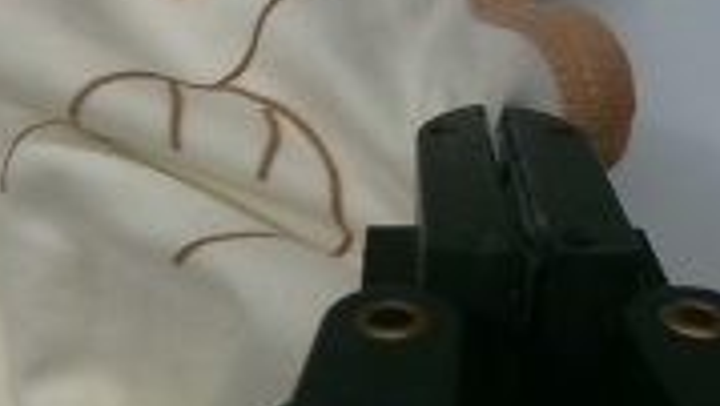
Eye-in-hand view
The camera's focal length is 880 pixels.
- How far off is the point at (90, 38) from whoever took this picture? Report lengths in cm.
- It's roughly 16.8cm from the lens.
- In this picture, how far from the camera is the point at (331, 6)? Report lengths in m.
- It's about 0.173m away.
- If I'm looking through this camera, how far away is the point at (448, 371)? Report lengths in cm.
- Maybe 6.5cm.
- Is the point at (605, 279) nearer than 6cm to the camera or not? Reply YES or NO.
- NO.
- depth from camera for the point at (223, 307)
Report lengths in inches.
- Close to 5.8in.
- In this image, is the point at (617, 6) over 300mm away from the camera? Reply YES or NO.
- NO.
